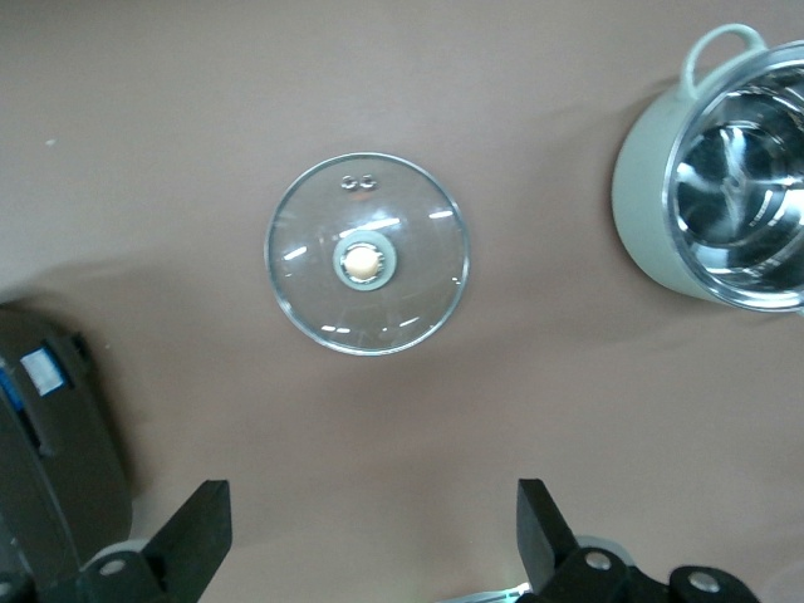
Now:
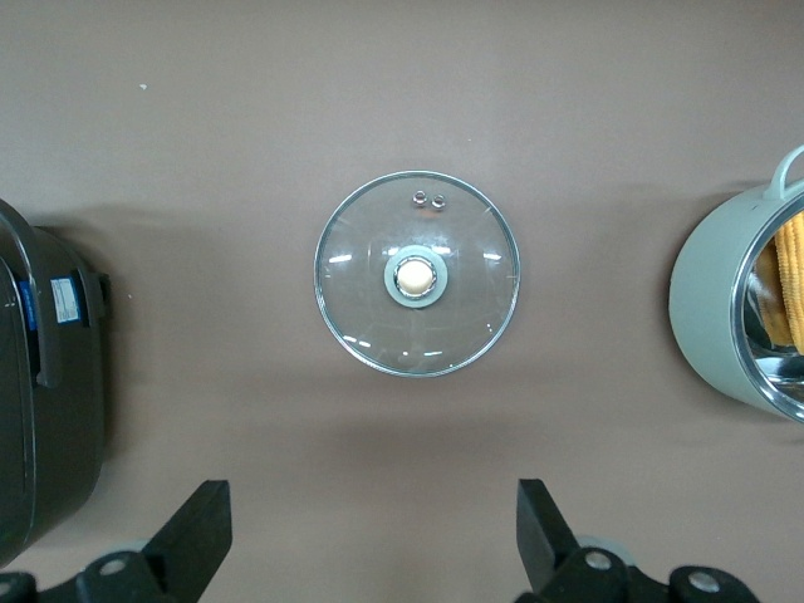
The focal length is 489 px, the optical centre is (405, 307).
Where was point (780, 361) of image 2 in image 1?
[727, 252]
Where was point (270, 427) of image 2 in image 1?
[273, 430]
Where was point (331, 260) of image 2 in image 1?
[282, 265]
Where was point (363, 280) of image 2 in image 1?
[319, 275]
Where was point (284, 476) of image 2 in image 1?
[299, 470]
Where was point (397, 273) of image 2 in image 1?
[344, 263]
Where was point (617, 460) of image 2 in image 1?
[601, 378]
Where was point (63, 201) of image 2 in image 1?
[14, 274]
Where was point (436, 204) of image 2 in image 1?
[365, 184]
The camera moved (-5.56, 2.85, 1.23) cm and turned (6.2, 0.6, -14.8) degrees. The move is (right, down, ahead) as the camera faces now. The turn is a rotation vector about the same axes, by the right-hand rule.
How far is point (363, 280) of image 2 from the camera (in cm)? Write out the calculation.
Match in image 1: (319, 275)
Lens distortion: small
With the camera's turn undone = (319, 275) rotated by (-6.2, -0.6, 14.8) degrees = (318, 306)
Disparity in x = 318 − 363 = -45 px
Pixels from centre = 318 − 405 = -87 px
Depth = (focal length × move right − pixels from centre × move ahead) / disparity = (489 × (-5.56) − (-87) × 1.23) / (-45) = (-2718.84 − (-107.01)) / (-45) = -2611.83 / (-45) = 58.0 cm
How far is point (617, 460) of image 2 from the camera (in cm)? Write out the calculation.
Match in image 1: (601, 378)
Lens distortion: small
With the camera's turn undone = (601, 378) rotated by (-6.2, -0.6, 14.8) degrees = (568, 481)
Disparity in x = 568 − 617 = -49 px
Pixels from centre = 568 − 405 = 163 px
Depth = (focal length × move right − pixels from centre × move ahead) / disparity = (489 × (-5.56) − 163 × 1.23) / (-49) = (-2718.84 − 200.49) / (-49) = -2919.33 / (-49) = 59.6 cm
